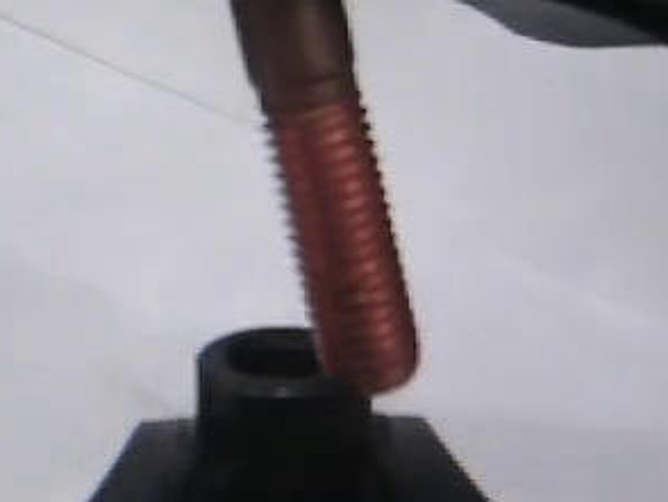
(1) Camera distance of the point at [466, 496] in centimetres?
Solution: 9.9cm
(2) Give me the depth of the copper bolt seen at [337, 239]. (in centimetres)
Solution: 10.3cm
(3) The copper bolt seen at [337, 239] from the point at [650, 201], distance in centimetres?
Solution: 55.4cm
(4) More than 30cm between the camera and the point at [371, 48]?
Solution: yes
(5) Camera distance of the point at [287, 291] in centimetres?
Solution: 57.0cm
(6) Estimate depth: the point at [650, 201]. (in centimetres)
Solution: 62.8cm
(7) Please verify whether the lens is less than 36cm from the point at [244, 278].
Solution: no
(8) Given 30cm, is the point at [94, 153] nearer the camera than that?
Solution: no
